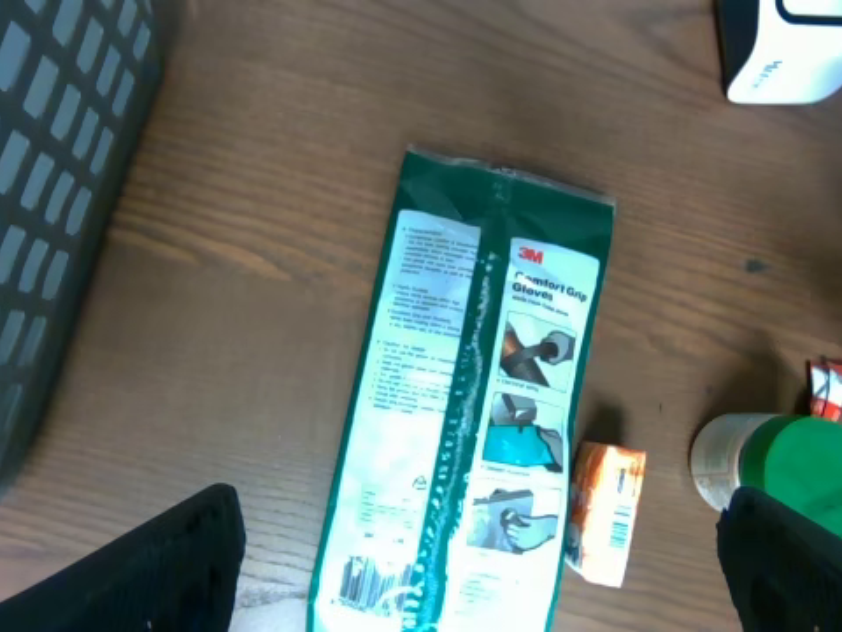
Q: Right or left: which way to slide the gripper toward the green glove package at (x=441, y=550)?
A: left
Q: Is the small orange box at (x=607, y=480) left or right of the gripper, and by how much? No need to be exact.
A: 7 cm to the right
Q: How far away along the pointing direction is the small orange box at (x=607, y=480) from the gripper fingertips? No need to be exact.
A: approx. 18 cm
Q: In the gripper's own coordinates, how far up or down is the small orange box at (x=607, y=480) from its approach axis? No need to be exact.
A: 15 cm down
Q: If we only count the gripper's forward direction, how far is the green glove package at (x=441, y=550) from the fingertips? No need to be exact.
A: approx. 15 cm
